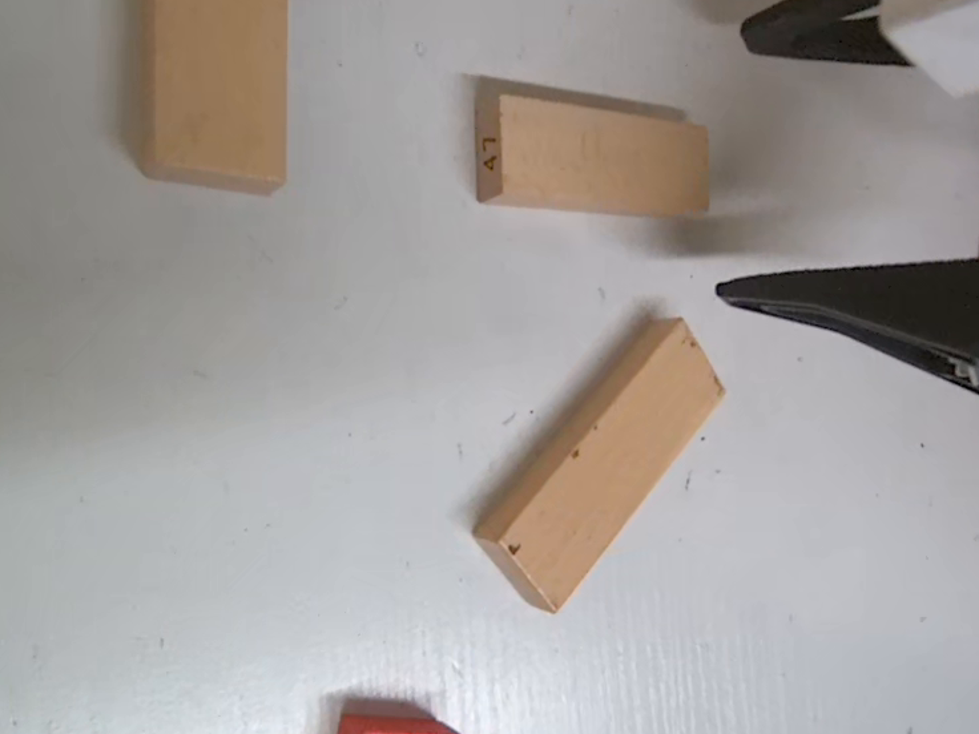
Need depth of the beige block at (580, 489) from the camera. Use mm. 250
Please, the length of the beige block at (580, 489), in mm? 88
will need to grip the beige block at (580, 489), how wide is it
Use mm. 32
